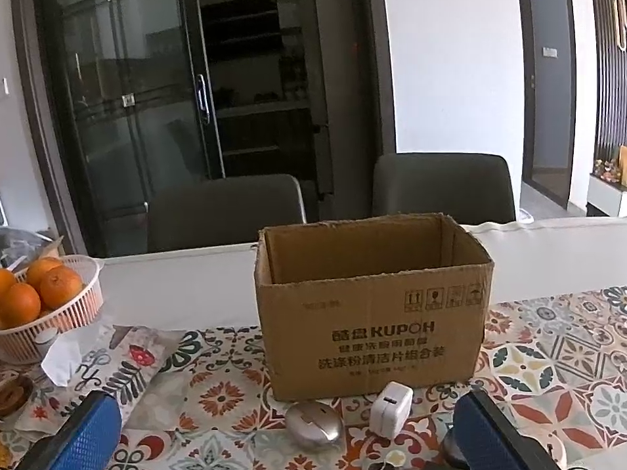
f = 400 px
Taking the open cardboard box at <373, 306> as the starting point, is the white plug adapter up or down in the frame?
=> Down.
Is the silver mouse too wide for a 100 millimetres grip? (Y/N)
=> N.
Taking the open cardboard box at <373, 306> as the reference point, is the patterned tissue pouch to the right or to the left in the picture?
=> Left.
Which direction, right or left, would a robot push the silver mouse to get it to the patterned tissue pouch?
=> Left.
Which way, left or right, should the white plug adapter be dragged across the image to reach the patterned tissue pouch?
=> Left.
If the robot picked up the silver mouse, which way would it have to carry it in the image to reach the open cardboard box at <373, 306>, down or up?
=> Up.
